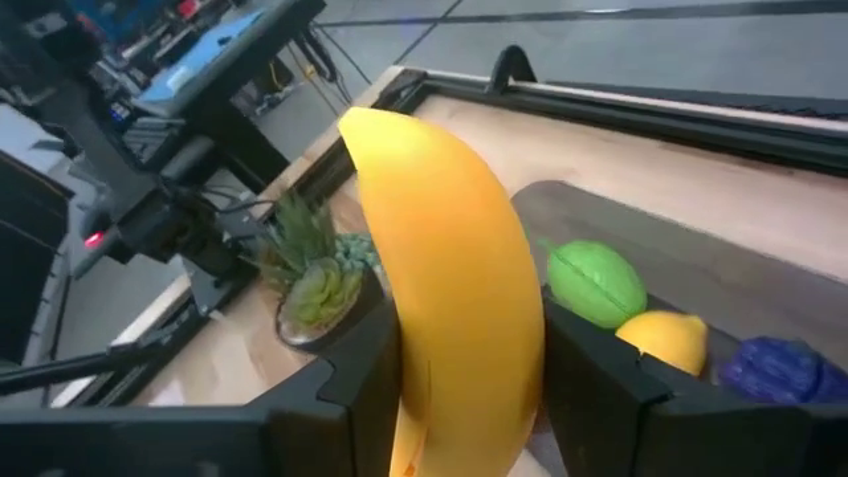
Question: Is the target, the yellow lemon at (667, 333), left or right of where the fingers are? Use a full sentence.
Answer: To bring the tool in line with the yellow lemon at (667, 333), nudge it right.

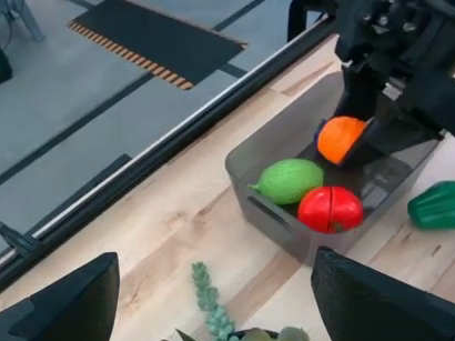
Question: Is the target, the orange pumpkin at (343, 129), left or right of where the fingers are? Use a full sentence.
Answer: To bring the tool in line with the orange pumpkin at (343, 129), nudge it right.

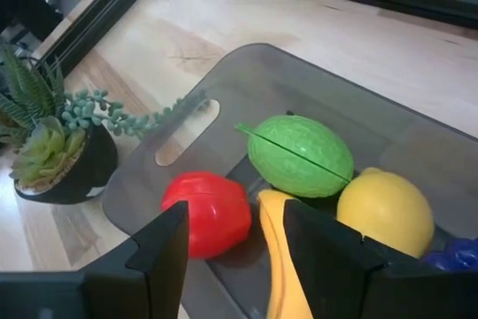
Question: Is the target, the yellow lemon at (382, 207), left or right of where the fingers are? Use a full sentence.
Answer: To bring the tool in line with the yellow lemon at (382, 207), nudge it right.

